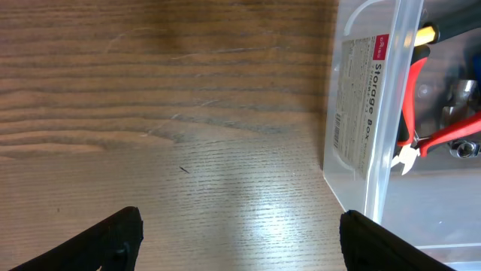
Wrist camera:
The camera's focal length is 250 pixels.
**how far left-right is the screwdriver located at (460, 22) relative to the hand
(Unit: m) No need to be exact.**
Right: 0.16 meters.

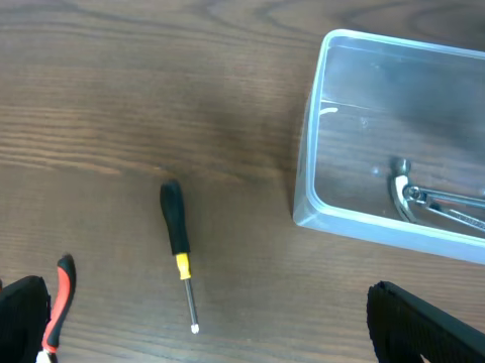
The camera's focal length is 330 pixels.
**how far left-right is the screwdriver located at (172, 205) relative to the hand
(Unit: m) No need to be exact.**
Left: 0.04 meters.

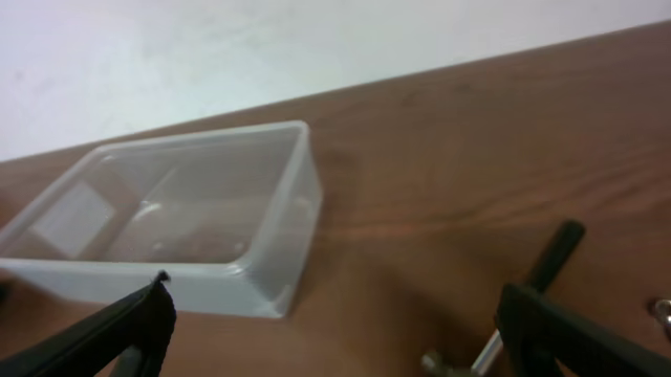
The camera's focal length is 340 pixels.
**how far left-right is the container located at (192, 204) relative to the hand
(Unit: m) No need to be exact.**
Left: 0.19 meters.

